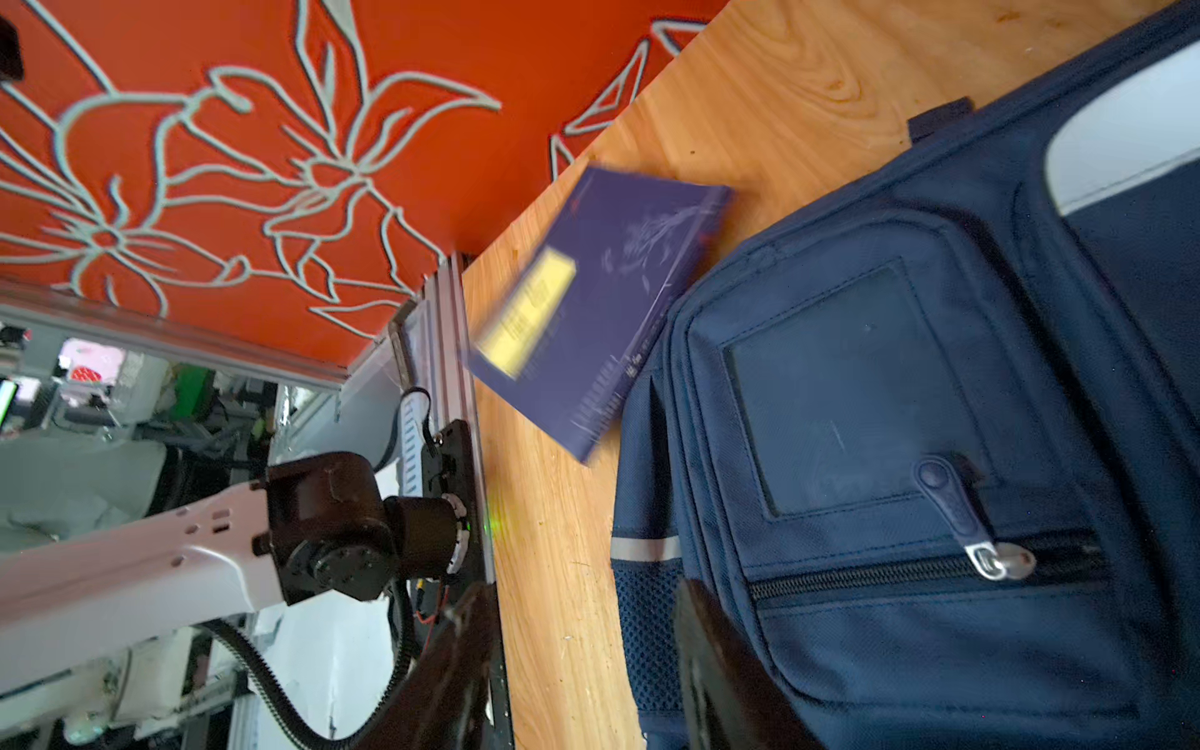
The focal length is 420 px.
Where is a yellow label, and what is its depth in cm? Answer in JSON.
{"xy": [510, 342], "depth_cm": 33.1}
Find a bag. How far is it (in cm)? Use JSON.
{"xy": [910, 435], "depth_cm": 16.2}
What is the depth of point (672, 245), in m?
0.277
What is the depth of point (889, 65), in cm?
25.0
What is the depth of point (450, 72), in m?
0.384
